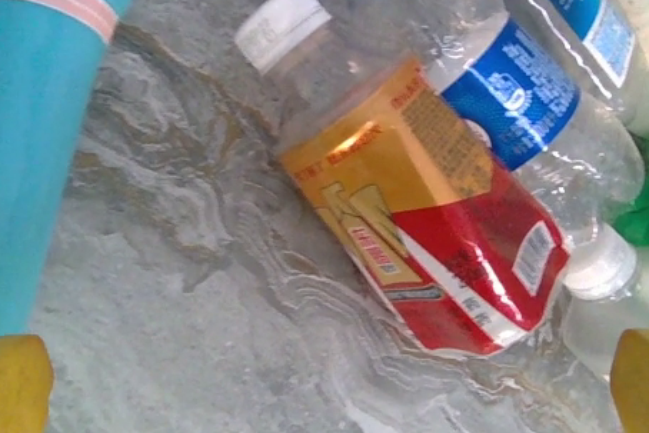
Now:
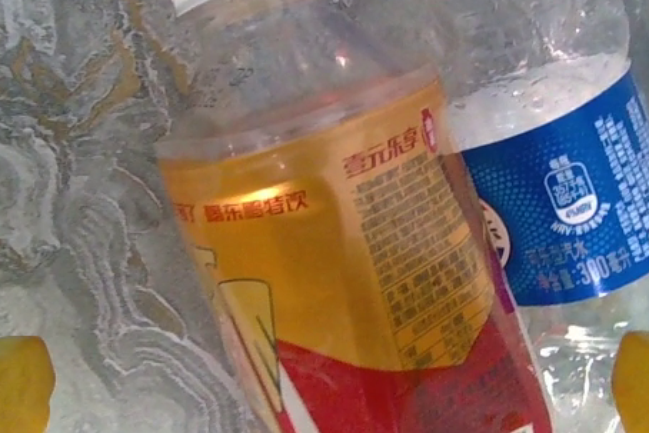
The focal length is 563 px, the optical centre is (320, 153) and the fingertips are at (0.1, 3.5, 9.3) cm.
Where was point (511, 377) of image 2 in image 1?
[520, 197]
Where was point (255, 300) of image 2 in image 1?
[371, 197]
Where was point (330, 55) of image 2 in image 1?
[352, 62]
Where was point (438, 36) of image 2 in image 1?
[400, 36]
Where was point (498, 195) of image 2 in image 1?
[469, 110]
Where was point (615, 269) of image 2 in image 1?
[550, 125]
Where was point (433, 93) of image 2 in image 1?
[415, 61]
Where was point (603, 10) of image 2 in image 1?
out of view
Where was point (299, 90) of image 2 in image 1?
[343, 86]
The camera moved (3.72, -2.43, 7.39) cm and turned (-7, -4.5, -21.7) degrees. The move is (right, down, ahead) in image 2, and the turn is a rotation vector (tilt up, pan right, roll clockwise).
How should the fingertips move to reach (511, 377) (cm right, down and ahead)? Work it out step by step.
In image 1: (520, 197)
Lens distortion: small
Without the rotation = (520, 197) rotated by (7, 4.5, 21.7) degrees = (549, 211)
Disparity in y = 211 - 377 = -166 px
Pixels from centre = 211 - 153 = 58 px
Depth = (focal length * move down - pixels from centre * move ahead) / disparity = (563 * (-2.43) - 58 * 7.39) / (-166) = (-1368.09 - 428.62) / (-166) = -1796.71 / (-166) = 10.8 cm
Right of the camera = (x - centre x) * depth / focal length = (511 - 320) * 10.8 / 563 = 3.7 cm
Down from the camera = (y - centre y) * depth / focal length = (377 - 153) * 10.8 / 563 = 4.3 cm
Offset = (right, down, depth) - fingertips = (3.7, 4.3, 10.8) - (0.1, 3.5, 9.3) = (3.6, 0.8, 1.5) cm
Between the fingers? maybe
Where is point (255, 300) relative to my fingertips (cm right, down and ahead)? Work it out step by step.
In image 1: (371, 197)
Lens distortion: small
Without the rotation = (371, 197) rotated by (7, 4.5, 21.7) degrees = (408, 154)
Disparity in x = 408 - 255 = 153 px
Pixels from centre = 408 - 320 = 88 px
Depth = (focal length * move right - pixels from centre * move ahead) / disparity = (563 * 3.72 - 88 * 7.39) / 153 = (2094.36 - 650.32) / 153 = 1444.04 / 153 = 9.4 cm
Right of the camera = (x - centre x) * depth / focal length = (255 - 320) * 9.4 / 563 = -1.1 cm
Down from the camera = (y - centre y) * depth / focal length = (300 - 153) * 9.4 / 563 = 2.5 cm
Offset = (right, down, depth) - fingertips = (-1.1, 2.5, 9.4) - (0.1, 3.5, 9.3) = (-1.2, -1.0, 0.1) cm
Between the fingers? maybe
